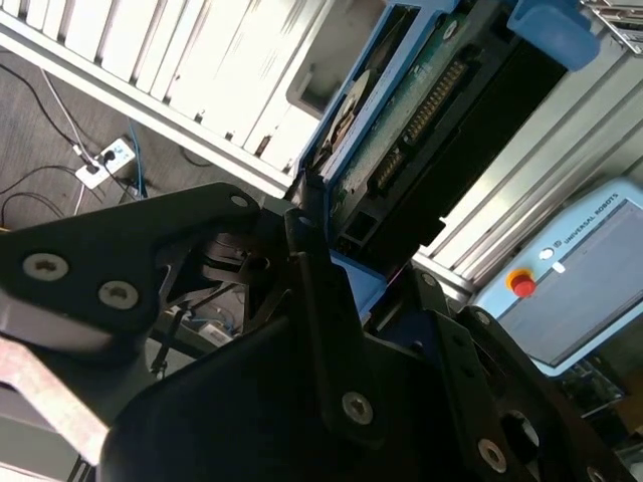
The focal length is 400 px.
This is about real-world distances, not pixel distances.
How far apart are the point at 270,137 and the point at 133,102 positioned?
0.164 meters

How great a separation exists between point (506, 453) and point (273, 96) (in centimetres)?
44.2

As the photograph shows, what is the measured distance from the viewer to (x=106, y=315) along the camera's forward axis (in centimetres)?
6.4

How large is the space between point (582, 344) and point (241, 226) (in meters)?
0.685

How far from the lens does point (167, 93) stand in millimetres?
458

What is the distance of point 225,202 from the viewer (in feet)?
0.351

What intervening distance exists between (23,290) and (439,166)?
3.98 inches

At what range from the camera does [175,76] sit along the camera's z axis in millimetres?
446

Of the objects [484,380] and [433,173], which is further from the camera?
[433,173]

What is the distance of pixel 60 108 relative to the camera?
130.2 cm

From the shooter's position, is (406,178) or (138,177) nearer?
(406,178)

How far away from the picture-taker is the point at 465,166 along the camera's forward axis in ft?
0.374

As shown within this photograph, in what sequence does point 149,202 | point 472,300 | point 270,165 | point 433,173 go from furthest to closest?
point 472,300 → point 270,165 → point 433,173 → point 149,202

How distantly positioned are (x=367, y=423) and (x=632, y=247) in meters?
0.608

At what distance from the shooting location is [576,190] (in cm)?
51.0

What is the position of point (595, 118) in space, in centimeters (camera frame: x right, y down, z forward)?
(32.2, -14.1, 46.1)

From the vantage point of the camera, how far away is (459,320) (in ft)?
0.396

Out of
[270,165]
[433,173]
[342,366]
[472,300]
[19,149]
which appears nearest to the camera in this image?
[342,366]

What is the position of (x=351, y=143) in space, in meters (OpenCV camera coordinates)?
(0.012, -0.037, 0.154)

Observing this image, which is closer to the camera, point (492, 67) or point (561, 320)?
point (492, 67)

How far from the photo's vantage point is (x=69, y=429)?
2.42 inches

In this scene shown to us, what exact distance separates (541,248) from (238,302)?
1.359 metres

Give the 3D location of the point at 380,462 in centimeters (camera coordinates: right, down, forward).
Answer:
(1.0, 3.6, 6.4)
